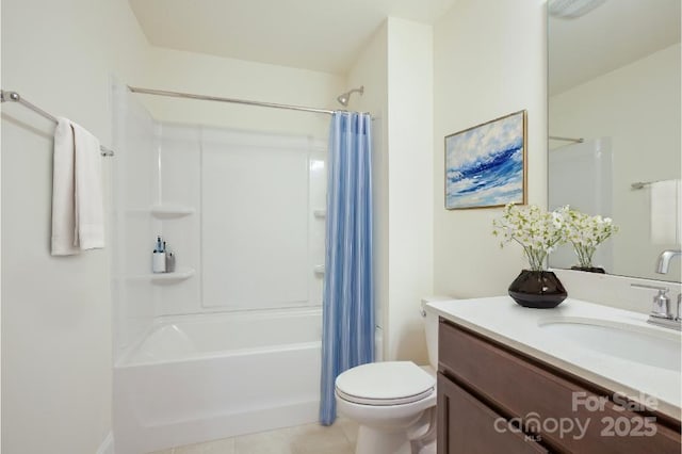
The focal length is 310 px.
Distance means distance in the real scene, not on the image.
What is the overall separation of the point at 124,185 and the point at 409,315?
74.9 inches

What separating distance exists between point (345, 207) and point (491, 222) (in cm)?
84

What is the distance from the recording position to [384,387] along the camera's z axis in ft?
4.57

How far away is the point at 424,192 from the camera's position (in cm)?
204

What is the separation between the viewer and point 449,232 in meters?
1.92

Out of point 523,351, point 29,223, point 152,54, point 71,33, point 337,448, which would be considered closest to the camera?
point 523,351

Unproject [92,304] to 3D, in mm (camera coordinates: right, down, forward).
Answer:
(-1161, 361, 1467)

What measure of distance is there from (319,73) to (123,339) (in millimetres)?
2466

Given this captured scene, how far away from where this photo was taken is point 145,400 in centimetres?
172

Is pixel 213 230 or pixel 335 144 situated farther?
pixel 213 230

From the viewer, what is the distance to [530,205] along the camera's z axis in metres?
1.42

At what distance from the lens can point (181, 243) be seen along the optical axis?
2.50 meters

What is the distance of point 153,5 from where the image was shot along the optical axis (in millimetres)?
1908

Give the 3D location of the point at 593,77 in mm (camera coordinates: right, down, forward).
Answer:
(963, -572, 1201)

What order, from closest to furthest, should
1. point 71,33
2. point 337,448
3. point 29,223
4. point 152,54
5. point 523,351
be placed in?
point 523,351 → point 29,223 → point 71,33 → point 337,448 → point 152,54

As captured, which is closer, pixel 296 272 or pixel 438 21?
pixel 438 21

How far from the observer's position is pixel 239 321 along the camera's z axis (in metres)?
2.58

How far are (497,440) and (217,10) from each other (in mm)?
2516

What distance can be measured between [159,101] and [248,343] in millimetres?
2038

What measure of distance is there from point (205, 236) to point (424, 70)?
6.68 ft

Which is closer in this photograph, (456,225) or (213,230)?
(456,225)

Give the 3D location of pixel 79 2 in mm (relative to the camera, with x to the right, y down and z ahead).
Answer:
(-1116, -957, 1341)

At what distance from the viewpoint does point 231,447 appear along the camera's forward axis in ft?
5.85
